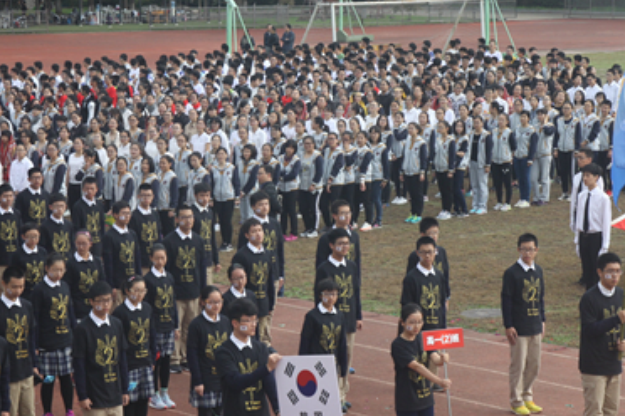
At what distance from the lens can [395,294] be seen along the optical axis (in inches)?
583

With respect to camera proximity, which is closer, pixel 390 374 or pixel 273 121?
pixel 390 374

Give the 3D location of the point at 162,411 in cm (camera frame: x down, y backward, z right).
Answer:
(202, -1082, -148)

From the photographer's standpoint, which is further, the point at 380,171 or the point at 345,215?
the point at 380,171

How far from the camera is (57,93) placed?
24.1 meters

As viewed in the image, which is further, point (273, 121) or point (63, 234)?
point (273, 121)

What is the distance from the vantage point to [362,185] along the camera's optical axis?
1862 centimetres

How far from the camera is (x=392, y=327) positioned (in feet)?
44.2

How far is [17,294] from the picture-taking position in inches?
373

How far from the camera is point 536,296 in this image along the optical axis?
34.0ft

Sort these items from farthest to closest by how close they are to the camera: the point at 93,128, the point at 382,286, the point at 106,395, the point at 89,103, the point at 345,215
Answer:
the point at 89,103, the point at 93,128, the point at 382,286, the point at 345,215, the point at 106,395

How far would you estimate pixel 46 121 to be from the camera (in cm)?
1967

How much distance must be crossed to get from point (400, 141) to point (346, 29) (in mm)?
22570

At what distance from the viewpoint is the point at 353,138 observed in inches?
730

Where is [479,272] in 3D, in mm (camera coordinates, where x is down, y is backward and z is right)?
(952, -15771, 2457)

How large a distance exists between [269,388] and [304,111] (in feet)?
44.6

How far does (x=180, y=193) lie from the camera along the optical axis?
59.0 ft

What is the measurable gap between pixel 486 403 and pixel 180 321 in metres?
3.44

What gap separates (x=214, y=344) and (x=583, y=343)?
311cm

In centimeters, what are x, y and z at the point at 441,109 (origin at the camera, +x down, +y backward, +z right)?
(-193, -2107, 253)

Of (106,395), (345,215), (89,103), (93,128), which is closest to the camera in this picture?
(106,395)

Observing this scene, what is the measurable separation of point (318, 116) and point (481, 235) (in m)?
3.70

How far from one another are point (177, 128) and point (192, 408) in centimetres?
777
